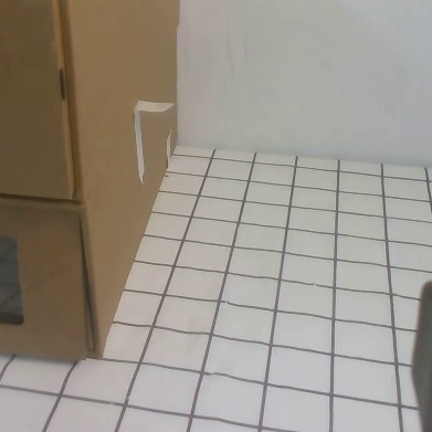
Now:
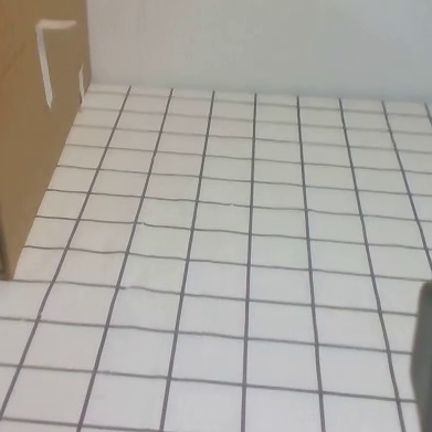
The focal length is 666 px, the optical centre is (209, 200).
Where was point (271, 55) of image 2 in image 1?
[356, 124]
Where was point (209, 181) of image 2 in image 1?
[292, 258]
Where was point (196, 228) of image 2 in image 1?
[279, 309]
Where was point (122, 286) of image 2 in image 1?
[206, 372]
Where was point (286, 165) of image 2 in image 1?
[370, 242]
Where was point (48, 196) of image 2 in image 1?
[135, 267]
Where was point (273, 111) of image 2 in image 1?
[356, 180]
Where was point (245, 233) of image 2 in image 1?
[329, 318]
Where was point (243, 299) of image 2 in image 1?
[327, 394]
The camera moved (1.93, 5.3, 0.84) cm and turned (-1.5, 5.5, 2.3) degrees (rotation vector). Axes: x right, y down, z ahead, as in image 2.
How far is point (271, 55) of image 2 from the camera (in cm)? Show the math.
Match in image 1: (356, 124)
Lens distortion: small
With the camera's turn undone = (356, 124) rotated by (1.5, -5.5, -2.3) degrees = (287, 103)
Parallax in y = 103 − 55 = 48 px
Pixels from centre = 103 − 200 = -97 px
Depth = (focal length × move down − pixels from centre × move ahead) / parallax = (666 × 5.3 − (-97) × 0.84) / 48 = (3529.8 − (-81.48)) / 48 = 3611.28 / 48 = 75.2 cm
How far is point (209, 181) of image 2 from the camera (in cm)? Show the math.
Match in image 1: (292, 258)
Lens distortion: small
With the camera's turn undone = (292, 258) rotated by (1.5, -5.5, -2.3) degrees = (229, 238)
Parallax in y = 238 − 181 = 57 px
Pixels from centre = 238 − 200 = 38 px
Depth = (focal length × move down − pixels from centre × move ahead) / parallax = (666 × 5.3 − 38 × 0.84) / 57 = (3529.8 − 31.92) / 57 = 3497.88 / 57 = 61.4 cm
